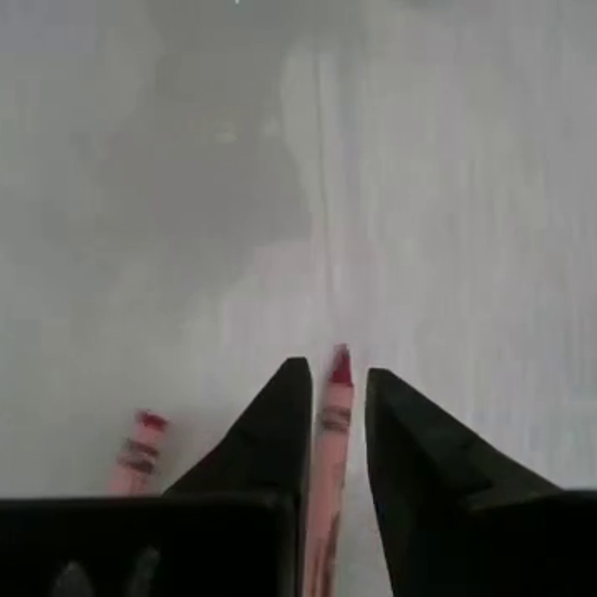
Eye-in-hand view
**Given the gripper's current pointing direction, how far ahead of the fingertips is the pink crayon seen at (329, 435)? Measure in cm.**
8.0

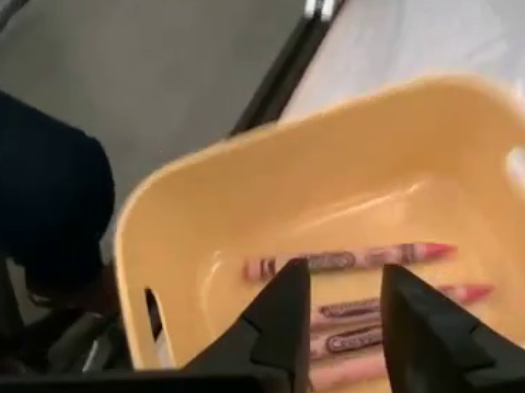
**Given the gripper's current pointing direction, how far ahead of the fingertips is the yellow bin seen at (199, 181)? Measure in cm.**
7.2

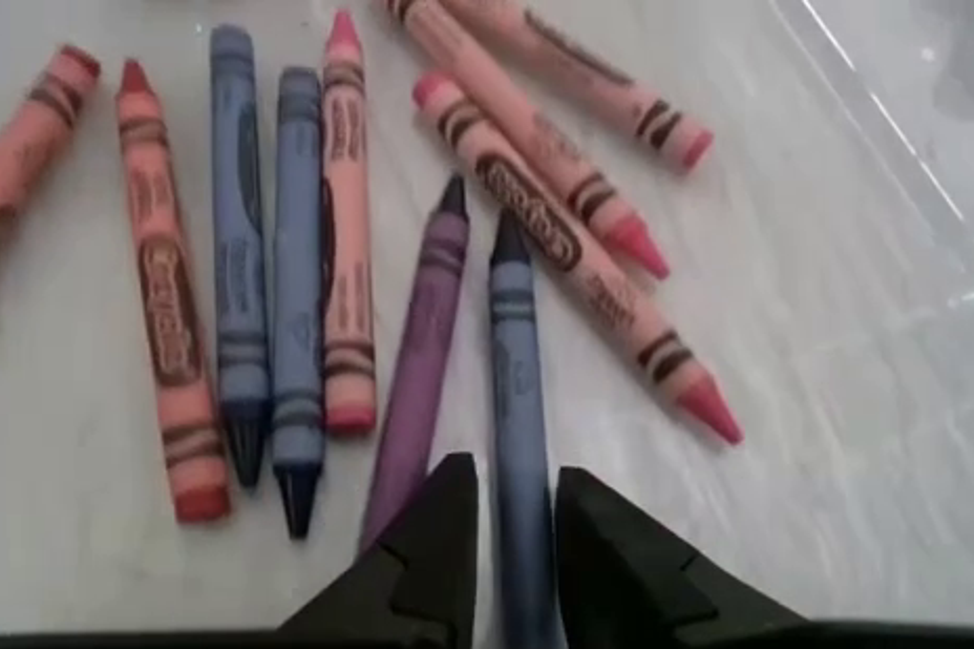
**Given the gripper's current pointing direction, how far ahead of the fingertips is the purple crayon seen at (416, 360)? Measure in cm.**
1.2

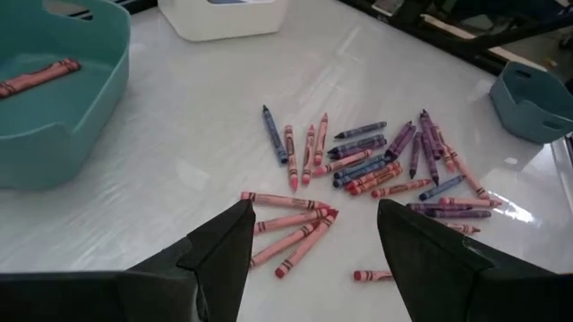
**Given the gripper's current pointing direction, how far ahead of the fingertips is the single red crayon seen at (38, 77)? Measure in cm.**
24.0

